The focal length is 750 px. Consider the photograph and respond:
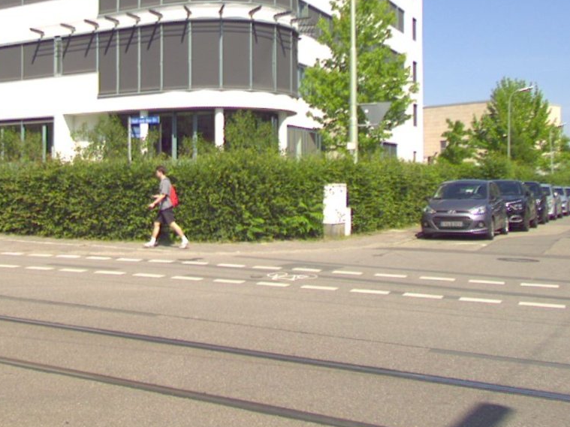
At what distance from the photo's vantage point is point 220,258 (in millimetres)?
15167

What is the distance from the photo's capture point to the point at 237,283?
1142 cm

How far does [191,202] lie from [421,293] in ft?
25.8

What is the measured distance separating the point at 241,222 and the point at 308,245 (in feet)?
5.39

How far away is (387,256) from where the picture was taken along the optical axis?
52.7 feet

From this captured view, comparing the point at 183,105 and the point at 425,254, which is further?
the point at 183,105

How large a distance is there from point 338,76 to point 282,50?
3.02 meters

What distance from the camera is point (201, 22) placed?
26.3m

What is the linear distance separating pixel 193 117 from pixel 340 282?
1638 centimetres

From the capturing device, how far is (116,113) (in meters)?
27.9

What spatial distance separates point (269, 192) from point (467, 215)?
497 cm

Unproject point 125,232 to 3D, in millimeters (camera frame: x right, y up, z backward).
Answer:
(-3826, -471, -17783)

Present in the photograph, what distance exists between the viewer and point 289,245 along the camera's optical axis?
18.1 metres

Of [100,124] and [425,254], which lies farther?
[100,124]

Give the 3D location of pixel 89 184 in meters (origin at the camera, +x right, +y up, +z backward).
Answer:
(-4.79, 0.65, -18.08)

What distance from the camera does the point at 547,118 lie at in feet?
271

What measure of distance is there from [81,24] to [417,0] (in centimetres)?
3649

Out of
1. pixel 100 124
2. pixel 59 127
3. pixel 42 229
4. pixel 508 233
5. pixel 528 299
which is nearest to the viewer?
pixel 528 299

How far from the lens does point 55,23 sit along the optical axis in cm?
2847

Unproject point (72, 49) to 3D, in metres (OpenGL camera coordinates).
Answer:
(-8.22, 6.24, -28.14)

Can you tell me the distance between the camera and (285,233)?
1832cm

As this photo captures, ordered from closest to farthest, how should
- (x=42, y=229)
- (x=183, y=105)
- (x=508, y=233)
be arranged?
(x=42, y=229), (x=508, y=233), (x=183, y=105)
